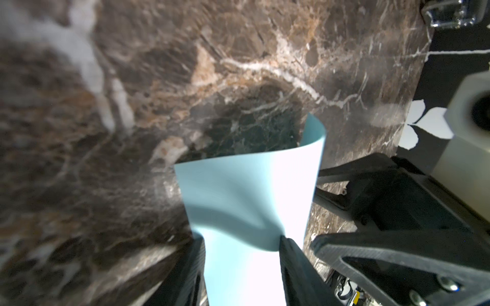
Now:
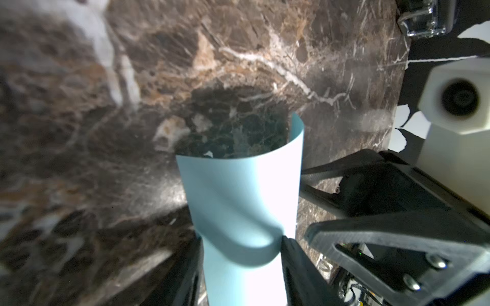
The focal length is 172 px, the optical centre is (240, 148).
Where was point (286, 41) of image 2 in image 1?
[295, 45]
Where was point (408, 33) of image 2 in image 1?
[432, 23]
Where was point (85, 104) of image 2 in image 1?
[75, 134]
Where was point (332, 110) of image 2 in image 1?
[342, 113]
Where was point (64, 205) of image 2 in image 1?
[59, 234]
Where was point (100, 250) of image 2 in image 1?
[97, 272]
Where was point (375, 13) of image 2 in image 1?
[397, 3]
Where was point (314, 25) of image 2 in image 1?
[327, 24]
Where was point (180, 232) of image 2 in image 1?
[178, 248]
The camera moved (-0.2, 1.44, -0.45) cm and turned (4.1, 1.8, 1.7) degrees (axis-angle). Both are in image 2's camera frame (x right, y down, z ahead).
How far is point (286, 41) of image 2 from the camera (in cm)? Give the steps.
Match in image 1: (295, 45)
Lens distortion: small, but non-square pixels can throw off triangulation
Depth: about 11.5 cm
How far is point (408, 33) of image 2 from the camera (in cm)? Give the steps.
Match in image 1: (432, 23)
Lens distortion: small, but non-square pixels can throw off triangulation
Depth: about 33.0 cm
